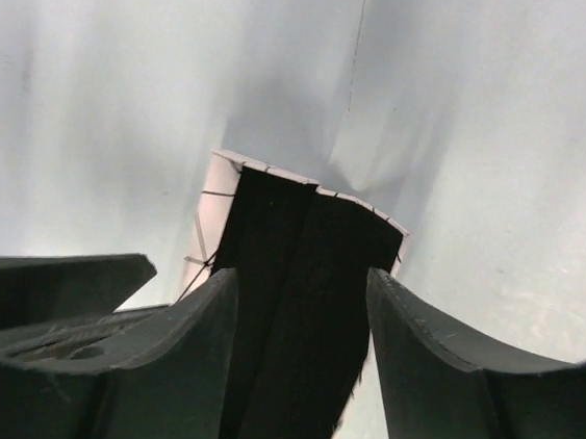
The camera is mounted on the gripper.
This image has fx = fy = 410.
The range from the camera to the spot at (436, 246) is 0.184 m.
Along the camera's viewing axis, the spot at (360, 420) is 0.209 m out.
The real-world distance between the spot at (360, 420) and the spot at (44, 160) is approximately 0.248 m.
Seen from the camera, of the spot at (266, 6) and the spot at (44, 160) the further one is the spot at (44, 160).
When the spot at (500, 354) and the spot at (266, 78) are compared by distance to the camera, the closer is the spot at (500, 354).
